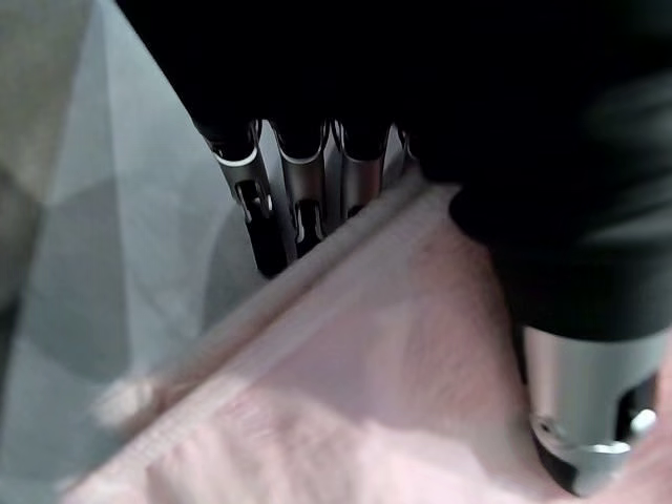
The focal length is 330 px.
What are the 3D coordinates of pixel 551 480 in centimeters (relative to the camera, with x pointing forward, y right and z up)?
(11.3, 7.2, -7.2)

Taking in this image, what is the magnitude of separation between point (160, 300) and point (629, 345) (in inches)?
7.12

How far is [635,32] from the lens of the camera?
4.0 cm

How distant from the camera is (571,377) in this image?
0.081 metres

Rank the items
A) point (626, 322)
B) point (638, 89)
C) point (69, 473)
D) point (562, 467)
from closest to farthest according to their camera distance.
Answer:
point (638, 89) → point (626, 322) → point (562, 467) → point (69, 473)

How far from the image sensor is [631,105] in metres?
0.046

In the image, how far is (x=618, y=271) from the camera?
6.4cm

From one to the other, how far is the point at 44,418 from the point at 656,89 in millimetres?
246

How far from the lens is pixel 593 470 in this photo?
9.2 centimetres

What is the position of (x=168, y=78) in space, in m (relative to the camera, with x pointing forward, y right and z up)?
(0.071, -0.038, 0.042)

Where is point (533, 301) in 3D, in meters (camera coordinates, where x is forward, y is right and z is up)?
(0.077, 0.045, -0.007)

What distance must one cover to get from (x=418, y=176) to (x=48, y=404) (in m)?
0.206

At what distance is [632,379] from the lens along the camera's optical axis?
3.03 inches

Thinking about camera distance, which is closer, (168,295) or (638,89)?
(638,89)

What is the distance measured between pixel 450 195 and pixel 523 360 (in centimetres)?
5.1

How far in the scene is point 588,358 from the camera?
7.7 centimetres

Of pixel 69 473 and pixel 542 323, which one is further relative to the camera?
pixel 69 473

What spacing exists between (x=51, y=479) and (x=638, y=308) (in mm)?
243

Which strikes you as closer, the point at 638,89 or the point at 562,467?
the point at 638,89

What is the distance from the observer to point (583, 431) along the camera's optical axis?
0.087 m

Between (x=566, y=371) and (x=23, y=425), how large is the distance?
0.773ft

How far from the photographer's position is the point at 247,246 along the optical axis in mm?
165

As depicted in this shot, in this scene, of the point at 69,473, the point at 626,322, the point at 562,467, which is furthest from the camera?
the point at 69,473
